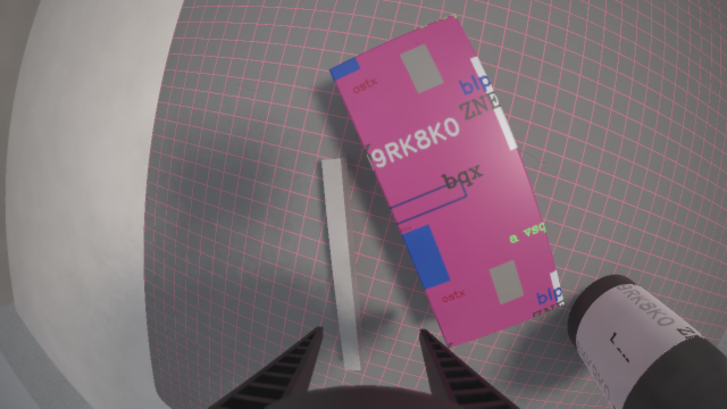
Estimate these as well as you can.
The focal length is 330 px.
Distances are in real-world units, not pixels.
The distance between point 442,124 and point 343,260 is 8 cm.
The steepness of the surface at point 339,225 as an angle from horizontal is 0 deg.
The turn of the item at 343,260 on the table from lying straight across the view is 85 deg.
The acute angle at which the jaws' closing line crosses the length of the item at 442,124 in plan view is 65 deg.
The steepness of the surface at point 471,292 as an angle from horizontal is 0 deg.
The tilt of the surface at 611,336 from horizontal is 90 deg.
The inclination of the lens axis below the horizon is 75 deg.
